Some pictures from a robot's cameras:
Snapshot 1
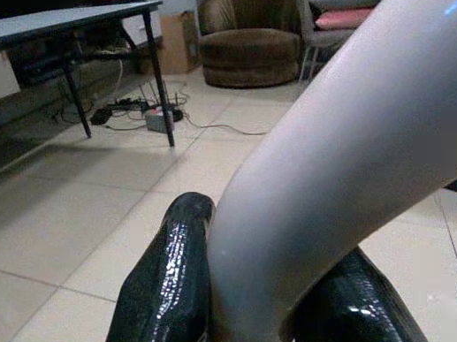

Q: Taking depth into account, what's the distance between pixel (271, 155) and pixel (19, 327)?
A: Around 1.038 meters.
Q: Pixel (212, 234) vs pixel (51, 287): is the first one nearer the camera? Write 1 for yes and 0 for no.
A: 1
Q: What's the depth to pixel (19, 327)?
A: Estimated at 0.865 meters.
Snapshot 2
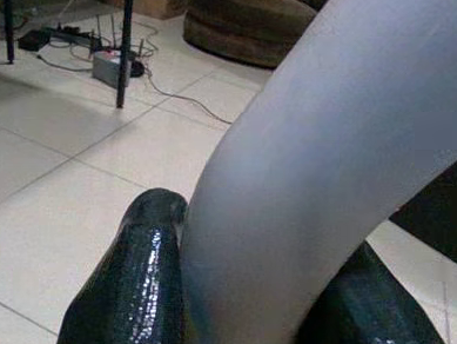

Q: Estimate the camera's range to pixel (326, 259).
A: 0.063 meters or so.
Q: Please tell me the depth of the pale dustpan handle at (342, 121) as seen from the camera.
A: 0.059 meters.
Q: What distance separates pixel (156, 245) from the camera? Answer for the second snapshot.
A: Pixel (156, 245) sits about 0.064 meters away.
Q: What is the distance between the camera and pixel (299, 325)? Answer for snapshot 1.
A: Estimated at 0.068 meters.
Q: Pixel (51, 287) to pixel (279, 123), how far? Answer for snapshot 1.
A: ~1.073 meters
